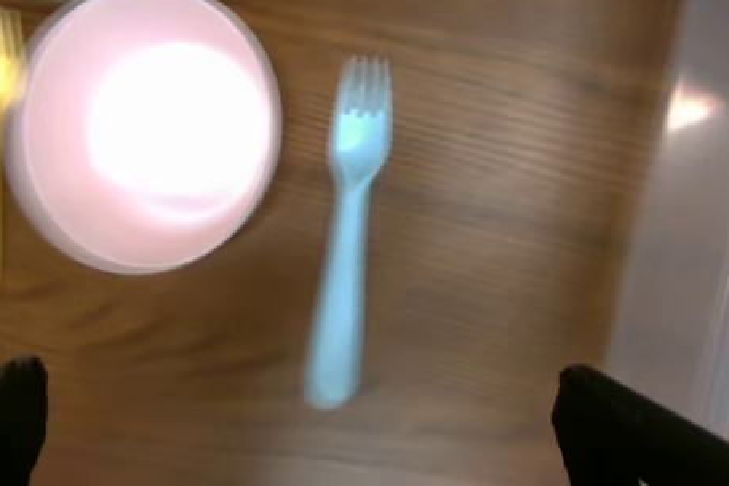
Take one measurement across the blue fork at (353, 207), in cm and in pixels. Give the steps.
Real span ≈ 16.5 cm
Opposite edges: (333, 406), (368, 60)
Apparent span = √((368 - 333)² + (406 - 60)²) = 348 px
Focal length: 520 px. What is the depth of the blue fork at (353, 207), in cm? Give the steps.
Depth = focal length · real span / apparent span = 520 · 16.5 / 348 = 24.7 cm
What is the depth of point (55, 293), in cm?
27.5
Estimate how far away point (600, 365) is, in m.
0.225
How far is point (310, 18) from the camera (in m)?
0.248
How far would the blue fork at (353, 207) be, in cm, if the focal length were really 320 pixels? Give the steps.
Depth = focal length · real span / apparent span = 320 · 16.5 / 348 = 15.2 cm
